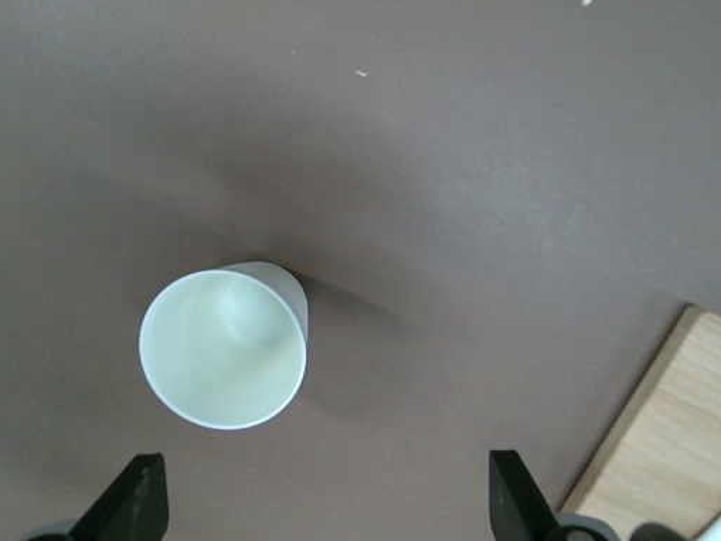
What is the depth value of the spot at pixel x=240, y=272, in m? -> 0.248 meters.
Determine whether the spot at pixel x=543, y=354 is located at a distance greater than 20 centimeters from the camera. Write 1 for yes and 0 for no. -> 1
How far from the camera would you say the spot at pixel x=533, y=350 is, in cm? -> 32.5 centimeters.
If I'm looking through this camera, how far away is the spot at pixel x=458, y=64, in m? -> 0.298 meters.
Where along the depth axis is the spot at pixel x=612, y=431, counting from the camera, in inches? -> 12.9 inches.
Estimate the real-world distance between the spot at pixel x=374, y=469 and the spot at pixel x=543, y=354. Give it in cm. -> 12.5 centimeters.
